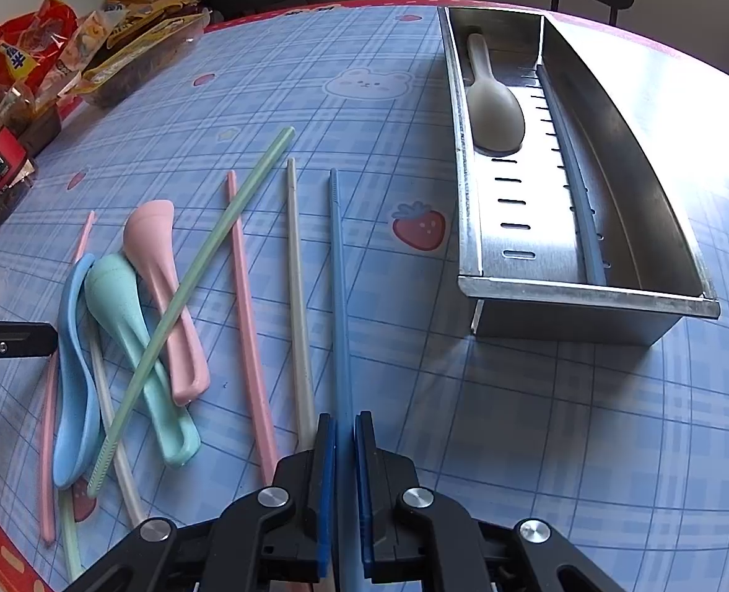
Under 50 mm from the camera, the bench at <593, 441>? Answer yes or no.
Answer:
no
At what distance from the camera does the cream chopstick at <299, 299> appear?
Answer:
156 mm
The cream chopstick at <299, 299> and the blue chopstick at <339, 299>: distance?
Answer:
17 mm
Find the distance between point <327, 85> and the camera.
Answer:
260 mm
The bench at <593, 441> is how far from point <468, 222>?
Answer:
90 mm
